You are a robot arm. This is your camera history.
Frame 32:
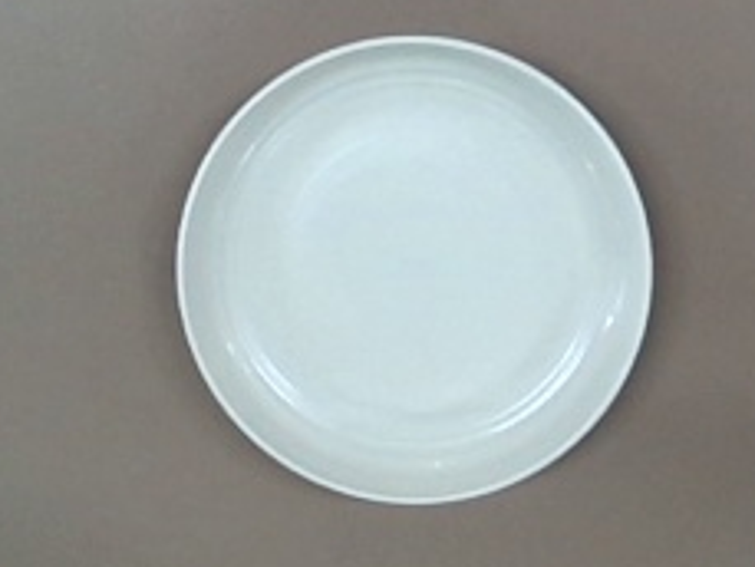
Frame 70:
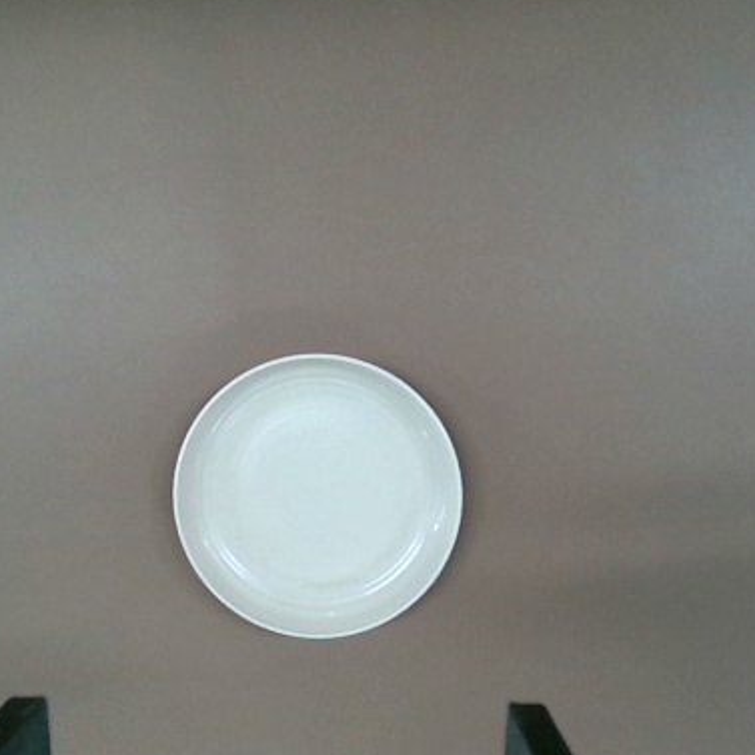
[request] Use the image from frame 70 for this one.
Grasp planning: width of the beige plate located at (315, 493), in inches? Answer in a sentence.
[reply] I'd say 7.9 inches.
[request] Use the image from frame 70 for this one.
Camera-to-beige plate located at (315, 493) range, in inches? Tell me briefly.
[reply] 21.7 inches, roughly.
